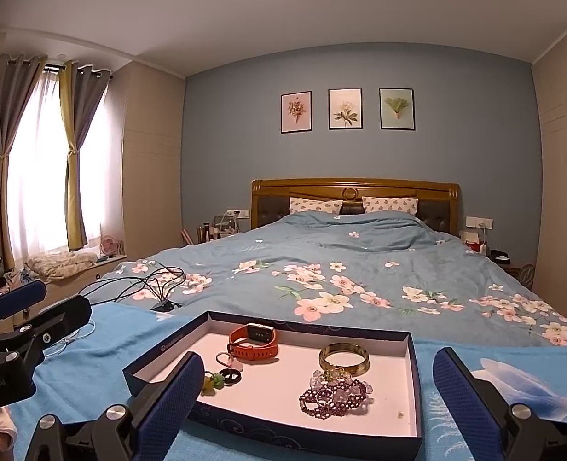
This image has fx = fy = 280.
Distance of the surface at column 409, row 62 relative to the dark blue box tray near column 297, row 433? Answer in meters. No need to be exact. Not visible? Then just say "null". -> ~2.7 m
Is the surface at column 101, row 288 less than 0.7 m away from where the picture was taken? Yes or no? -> No
